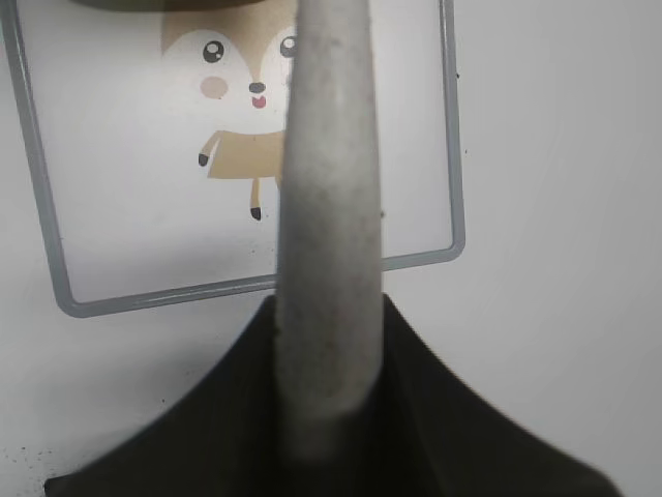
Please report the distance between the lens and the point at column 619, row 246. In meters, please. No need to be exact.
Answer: approx. 0.32 meters
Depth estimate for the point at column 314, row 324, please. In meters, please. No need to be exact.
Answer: approx. 0.09 meters
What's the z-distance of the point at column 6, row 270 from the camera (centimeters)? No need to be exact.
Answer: approx. 26 centimeters
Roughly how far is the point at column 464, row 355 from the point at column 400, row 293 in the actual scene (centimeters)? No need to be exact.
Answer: approx. 6 centimeters
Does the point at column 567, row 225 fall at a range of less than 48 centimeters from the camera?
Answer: yes
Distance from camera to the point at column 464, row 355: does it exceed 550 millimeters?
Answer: no
